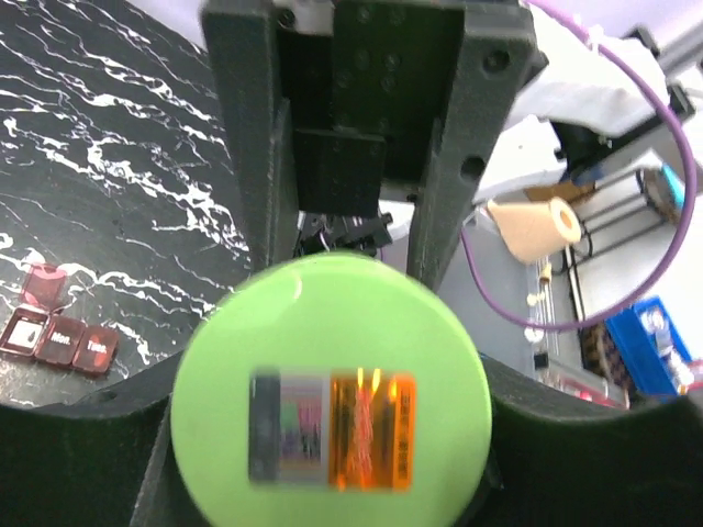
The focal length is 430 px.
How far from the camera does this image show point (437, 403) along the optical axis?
6.7 cm

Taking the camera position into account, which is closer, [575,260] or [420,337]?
[420,337]

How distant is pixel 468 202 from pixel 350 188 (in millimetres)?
59

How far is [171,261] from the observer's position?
474 millimetres

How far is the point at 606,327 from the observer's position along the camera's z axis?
3.876ft

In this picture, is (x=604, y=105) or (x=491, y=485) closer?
(x=491, y=485)

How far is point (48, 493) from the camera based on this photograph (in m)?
0.044

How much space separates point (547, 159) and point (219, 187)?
38.2 cm

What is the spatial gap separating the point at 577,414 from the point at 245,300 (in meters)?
0.054

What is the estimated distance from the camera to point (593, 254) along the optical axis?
2.526 metres

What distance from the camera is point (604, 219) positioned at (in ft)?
8.284

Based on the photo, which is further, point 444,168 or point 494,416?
point 444,168

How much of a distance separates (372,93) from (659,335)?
4.339 ft

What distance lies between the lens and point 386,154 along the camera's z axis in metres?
0.172

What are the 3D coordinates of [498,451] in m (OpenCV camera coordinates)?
(0.025, 0.030, 0.070)

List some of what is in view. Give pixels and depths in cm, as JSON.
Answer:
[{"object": "box", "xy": [60, 335], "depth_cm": 36.9}]

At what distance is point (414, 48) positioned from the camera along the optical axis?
13.6 cm

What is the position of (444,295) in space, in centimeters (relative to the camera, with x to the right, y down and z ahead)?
(16.6, 4.7, 70.9)
